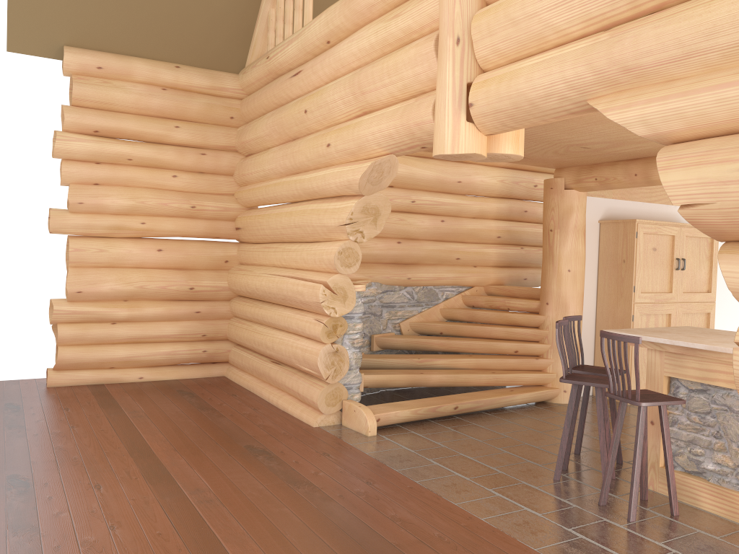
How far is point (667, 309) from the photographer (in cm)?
862

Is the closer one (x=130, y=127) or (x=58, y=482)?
(x=58, y=482)

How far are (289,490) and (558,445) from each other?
114 inches

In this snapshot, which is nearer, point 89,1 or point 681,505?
point 681,505

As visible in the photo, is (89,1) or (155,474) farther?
(89,1)

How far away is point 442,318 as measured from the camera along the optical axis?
29.8ft

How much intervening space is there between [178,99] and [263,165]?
169 centimetres

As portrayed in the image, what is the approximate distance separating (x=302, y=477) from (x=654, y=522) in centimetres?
266

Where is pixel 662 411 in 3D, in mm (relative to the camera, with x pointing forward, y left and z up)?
(4651, -2127, -978)

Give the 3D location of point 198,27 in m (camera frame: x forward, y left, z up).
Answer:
(8.62, 2.31, 3.36)

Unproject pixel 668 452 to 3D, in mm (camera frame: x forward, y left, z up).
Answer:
(4660, -2178, -1280)

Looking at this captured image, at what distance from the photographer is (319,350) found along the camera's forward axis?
6681 millimetres

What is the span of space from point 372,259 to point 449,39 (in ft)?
13.2

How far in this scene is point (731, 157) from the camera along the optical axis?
9.54ft

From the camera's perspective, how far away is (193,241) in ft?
30.2

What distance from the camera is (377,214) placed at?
6.54 m

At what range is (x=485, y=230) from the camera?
365 inches

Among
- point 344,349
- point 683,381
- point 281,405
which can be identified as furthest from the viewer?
point 281,405

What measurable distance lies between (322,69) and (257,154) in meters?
2.09

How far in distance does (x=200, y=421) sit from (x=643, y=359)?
5.69m

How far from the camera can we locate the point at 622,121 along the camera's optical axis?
138 inches

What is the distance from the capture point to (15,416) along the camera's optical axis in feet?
22.3

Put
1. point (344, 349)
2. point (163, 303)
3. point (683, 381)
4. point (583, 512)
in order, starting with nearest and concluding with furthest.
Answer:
point (583, 512) < point (683, 381) < point (344, 349) < point (163, 303)
